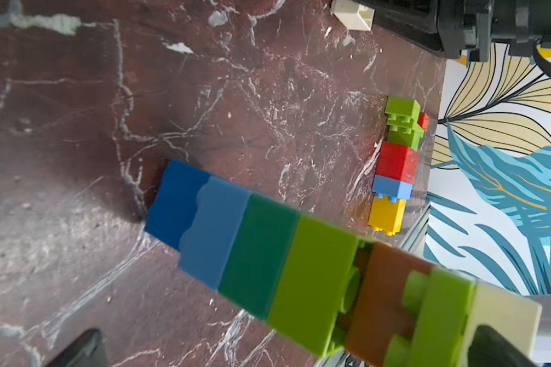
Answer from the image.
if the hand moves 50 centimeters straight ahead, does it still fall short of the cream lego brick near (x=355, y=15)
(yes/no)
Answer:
No
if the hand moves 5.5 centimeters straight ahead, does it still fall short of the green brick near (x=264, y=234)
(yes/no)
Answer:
No
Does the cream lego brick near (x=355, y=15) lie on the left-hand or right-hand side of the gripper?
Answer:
Right
